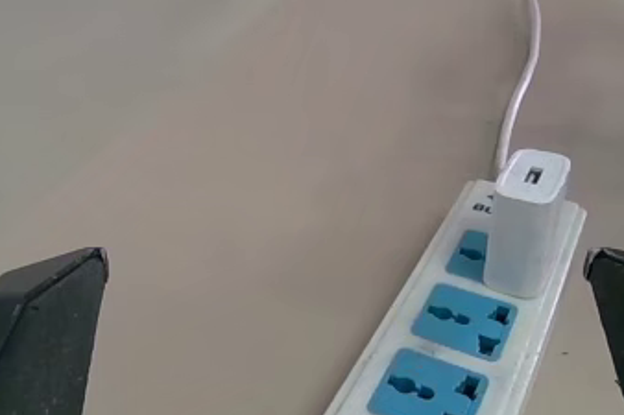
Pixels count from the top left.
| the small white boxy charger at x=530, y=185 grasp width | 2.4 cm |
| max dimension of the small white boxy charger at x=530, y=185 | 5.8 cm |
